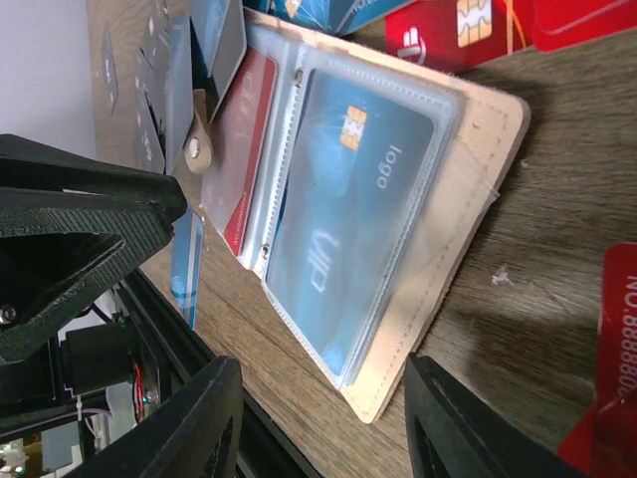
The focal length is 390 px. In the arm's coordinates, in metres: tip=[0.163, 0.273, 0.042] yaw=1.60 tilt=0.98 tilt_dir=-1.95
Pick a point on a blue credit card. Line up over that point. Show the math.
Blue credit card: pixel (359, 163)
Where the gripper would land: (397, 354)
Error right in the picture ≈ -0.010 m
Error up in the picture ≈ 0.054 m
Picture right, in the arm's axes = (cos(yaw), sin(yaw)) = (cos(1.60), sin(1.60)) = (-0.029, 1.000)
Picture up, in the arm's axes = (-sin(yaw), cos(yaw)) = (-1.000, -0.029)
Move = error right × picture right + error up × picture up = -0.010 × (-0.029, 1.000) + 0.054 × (-1.000, -0.029) = (-0.054, -0.012) m
New position = tip + move = (0.163, 0.273) + (-0.054, -0.012) = (0.109, 0.261) m
Length of the move = √((-0.054)² + (-0.012)²) = 0.055 m
Lined up to begin with (within 0.02 m)? 0.055 ≥ 0.02, so no
